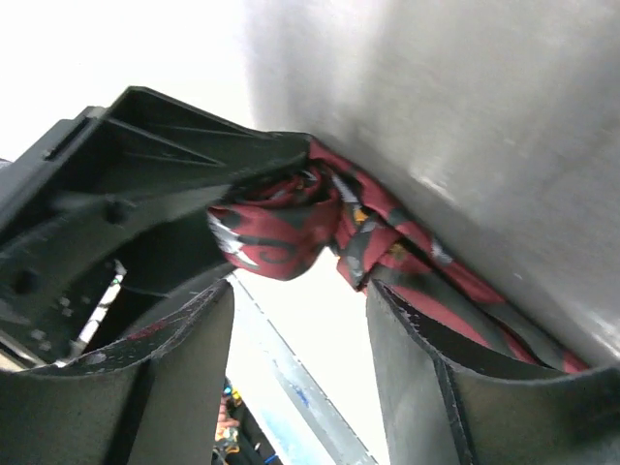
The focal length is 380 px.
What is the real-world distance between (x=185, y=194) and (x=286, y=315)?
210mm

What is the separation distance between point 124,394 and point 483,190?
0.103 metres

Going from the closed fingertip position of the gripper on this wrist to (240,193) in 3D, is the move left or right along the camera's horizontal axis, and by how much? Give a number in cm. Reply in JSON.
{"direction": "left", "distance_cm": 2.4}

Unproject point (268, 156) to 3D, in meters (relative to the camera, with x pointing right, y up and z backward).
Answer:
(-0.017, 0.032, -0.153)

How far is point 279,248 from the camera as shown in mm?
155

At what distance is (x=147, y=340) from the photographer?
8.6 cm

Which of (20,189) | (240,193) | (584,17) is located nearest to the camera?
(584,17)

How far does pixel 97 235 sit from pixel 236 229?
1.97 inches

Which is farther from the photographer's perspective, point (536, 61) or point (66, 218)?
point (66, 218)

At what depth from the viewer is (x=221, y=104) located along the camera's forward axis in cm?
24.2

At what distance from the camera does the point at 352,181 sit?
0.156m

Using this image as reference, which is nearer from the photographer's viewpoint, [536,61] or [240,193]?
[536,61]

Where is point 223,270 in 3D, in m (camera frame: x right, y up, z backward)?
(-0.041, -0.016, -0.179)

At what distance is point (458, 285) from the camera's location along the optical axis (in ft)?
0.436

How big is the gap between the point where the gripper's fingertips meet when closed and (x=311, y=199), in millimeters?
37

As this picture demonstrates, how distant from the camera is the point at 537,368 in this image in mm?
68

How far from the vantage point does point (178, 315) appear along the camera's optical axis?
10.4 cm

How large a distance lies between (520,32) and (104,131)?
0.137 metres

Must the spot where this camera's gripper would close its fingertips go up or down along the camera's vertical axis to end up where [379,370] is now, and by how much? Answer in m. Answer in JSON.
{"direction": "down", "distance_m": 0.024}

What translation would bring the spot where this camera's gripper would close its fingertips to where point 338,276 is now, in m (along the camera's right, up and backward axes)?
(0.020, -0.003, -0.063)

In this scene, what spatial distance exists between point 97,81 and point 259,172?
64.6 cm

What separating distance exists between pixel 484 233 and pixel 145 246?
5.79 inches

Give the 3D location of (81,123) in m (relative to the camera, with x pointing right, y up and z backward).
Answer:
(-0.083, 0.041, -0.137)

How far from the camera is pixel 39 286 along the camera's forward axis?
11.2cm

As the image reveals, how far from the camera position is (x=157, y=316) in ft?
0.551

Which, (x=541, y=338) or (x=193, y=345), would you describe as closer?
(x=193, y=345)

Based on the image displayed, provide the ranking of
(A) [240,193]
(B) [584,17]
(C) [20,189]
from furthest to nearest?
(A) [240,193] → (C) [20,189] → (B) [584,17]
